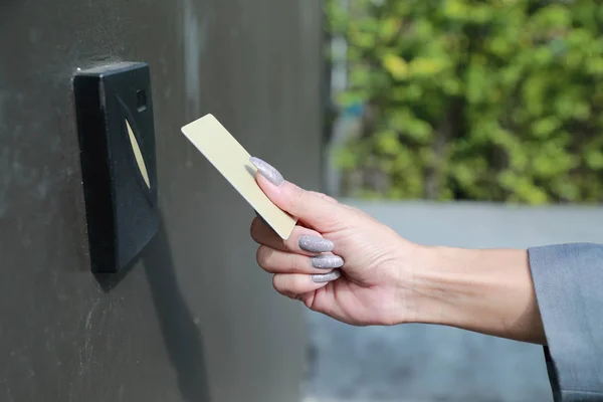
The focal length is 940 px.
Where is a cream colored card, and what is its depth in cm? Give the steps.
Position in the image: (236, 169)
Edges: (196, 120), (289, 234)
Span in the image = √((289 − 196)² + (234 − 120)²) = 147 px
Real span ≈ 8.3 cm
Depth = focal length × real span ÷ span in the image = 940 × 8.3 ÷ 147 = 53.1 cm
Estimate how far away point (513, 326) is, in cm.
64.9
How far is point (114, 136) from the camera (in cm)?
45.3
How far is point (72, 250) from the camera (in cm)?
44.8
